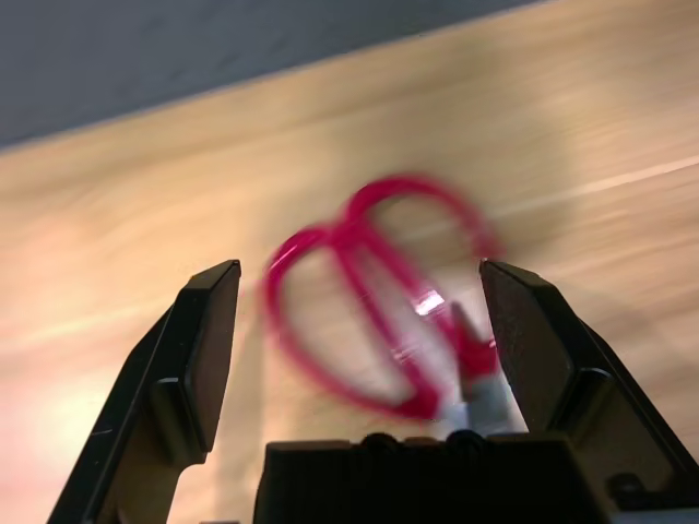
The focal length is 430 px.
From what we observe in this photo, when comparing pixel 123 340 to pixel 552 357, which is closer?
pixel 552 357

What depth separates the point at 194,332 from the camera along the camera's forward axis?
3.42 inches

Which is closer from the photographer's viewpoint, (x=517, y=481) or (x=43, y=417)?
(x=517, y=481)

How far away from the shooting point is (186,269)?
18.6 cm

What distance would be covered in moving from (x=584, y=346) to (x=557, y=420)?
0.017 metres

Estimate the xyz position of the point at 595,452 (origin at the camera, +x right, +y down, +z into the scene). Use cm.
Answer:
(4.9, 3.7, 8.3)

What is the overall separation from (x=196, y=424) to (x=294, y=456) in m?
0.031

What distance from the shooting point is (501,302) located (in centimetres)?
11.9

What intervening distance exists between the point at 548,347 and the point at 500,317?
26 millimetres

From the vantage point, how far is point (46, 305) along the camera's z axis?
0.616ft

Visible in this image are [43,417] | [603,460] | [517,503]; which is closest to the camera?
[517,503]

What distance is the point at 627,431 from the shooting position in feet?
0.245

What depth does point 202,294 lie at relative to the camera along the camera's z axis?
3.89 inches

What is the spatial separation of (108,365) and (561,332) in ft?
0.564

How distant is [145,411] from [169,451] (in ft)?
0.046

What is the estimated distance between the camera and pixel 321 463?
0.061 m

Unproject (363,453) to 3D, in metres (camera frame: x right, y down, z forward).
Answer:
(0.002, 0.028, 0.061)

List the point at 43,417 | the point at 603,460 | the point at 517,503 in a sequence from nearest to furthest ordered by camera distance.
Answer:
1. the point at 517,503
2. the point at 603,460
3. the point at 43,417

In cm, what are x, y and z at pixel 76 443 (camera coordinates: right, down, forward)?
(-10.8, 7.3, 16.9)

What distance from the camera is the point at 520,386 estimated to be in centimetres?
10.5

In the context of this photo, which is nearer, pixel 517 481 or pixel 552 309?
pixel 517 481

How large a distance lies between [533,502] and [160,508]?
0.209 feet

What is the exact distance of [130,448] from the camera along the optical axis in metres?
0.065
